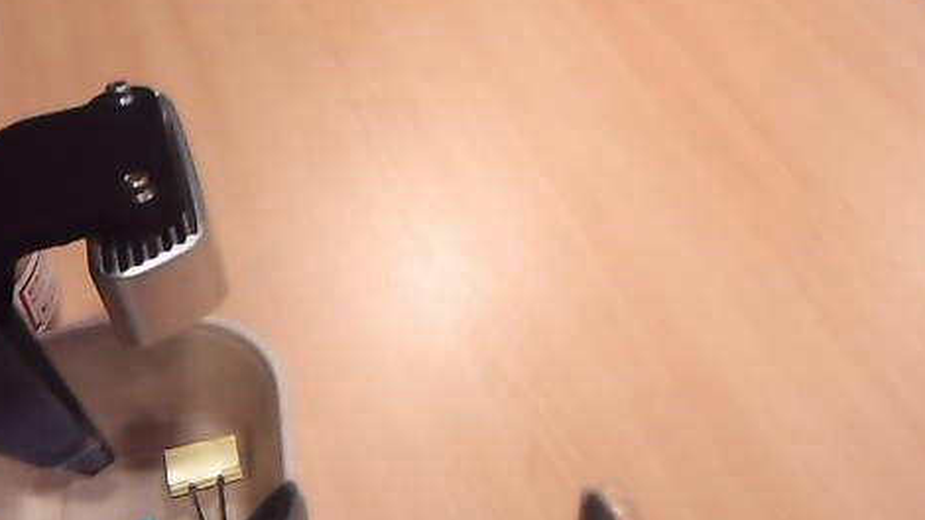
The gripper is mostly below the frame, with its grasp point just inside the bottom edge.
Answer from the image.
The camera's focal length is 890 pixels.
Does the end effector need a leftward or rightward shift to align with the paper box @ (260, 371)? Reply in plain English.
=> My answer: left.
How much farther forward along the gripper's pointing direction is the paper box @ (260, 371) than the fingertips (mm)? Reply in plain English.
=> Close to 178 millimeters.
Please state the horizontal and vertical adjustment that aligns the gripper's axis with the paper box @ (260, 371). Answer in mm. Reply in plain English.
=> You'd move 91 millimeters left and 159 millimeters down.
